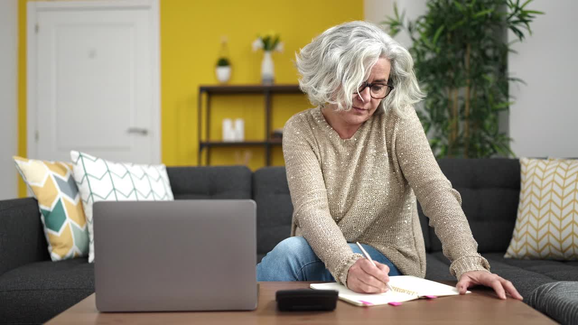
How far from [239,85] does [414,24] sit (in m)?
1.68

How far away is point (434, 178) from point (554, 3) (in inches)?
84.4

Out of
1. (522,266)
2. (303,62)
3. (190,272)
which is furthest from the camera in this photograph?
(522,266)

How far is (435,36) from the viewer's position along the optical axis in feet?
10.4

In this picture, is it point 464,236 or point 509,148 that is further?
point 509,148

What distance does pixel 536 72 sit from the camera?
9.96ft

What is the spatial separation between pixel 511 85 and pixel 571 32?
1.35 ft

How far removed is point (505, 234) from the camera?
7.44ft

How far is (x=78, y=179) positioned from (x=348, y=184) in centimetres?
114

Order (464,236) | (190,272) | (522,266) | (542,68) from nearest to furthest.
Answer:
1. (190,272)
2. (464,236)
3. (522,266)
4. (542,68)

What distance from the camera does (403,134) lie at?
4.91ft

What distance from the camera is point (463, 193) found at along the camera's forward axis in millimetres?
2324

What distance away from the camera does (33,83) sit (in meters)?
4.91

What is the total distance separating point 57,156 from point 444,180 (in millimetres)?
4370

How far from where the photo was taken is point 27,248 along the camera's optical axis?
1.98m

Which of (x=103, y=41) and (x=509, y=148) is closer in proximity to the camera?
(x=509, y=148)

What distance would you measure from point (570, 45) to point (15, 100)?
4525mm

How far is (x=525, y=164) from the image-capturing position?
2.21m

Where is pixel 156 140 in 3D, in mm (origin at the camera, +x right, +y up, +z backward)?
(-1229, 203, -4914)

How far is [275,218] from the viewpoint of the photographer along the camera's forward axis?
91.8 inches

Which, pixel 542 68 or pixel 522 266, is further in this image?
pixel 542 68

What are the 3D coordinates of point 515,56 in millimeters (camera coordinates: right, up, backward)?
(1316, 616, -3086)

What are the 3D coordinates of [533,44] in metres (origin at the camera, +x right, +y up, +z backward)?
(1.40, 0.68, -3.04)
